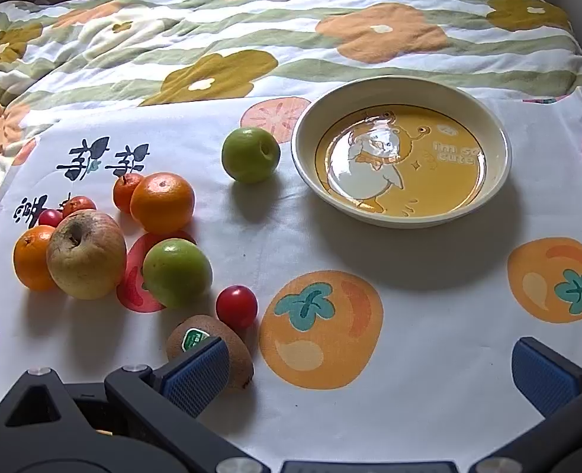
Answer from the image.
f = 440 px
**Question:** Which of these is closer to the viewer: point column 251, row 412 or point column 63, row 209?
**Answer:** point column 251, row 412

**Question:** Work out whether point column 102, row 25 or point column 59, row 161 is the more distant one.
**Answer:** point column 102, row 25

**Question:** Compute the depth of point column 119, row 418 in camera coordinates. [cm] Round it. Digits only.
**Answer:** 8

